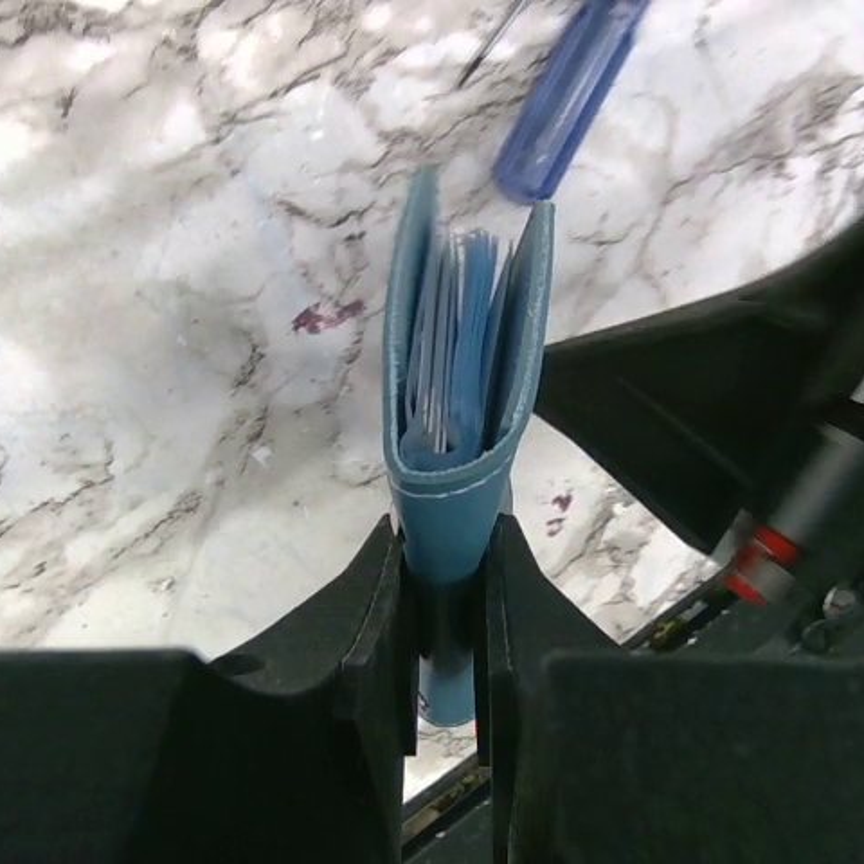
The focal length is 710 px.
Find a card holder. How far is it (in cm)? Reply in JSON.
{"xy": [465, 315], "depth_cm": 11.4}
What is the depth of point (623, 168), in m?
0.28
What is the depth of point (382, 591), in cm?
9.9
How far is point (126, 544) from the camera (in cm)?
21.9
